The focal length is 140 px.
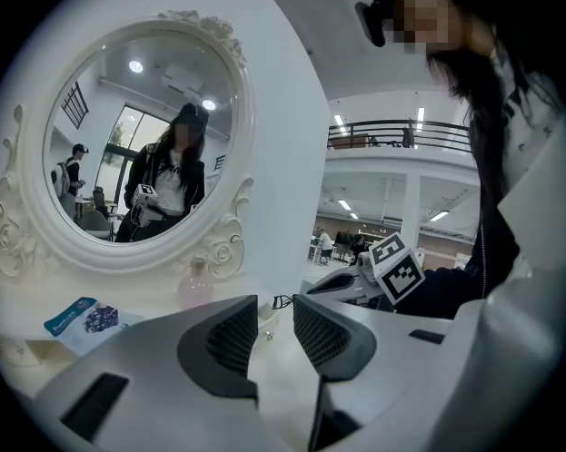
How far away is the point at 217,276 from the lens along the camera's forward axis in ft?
1.151

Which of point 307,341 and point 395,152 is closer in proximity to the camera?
point 307,341

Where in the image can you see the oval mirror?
(125, 142)

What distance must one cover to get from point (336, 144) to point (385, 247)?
354.2cm

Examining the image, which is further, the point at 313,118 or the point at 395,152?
the point at 395,152

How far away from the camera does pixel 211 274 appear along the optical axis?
1.096ft

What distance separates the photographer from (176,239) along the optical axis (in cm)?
25.0

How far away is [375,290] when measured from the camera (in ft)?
0.568

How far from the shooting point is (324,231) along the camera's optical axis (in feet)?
17.813

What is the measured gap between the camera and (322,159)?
2.853ft

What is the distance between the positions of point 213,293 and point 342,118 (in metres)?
5.413

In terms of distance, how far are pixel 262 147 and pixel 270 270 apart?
1.579 feet

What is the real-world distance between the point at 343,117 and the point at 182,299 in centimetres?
543.4

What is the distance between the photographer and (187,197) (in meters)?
0.287

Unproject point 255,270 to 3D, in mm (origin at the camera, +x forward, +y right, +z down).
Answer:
(498, -103, 171)

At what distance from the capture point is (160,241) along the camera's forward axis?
227mm

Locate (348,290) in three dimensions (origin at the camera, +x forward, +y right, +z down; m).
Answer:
(0.201, 0.108, 0.107)

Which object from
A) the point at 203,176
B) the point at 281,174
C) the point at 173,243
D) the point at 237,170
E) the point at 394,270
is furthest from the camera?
the point at 281,174
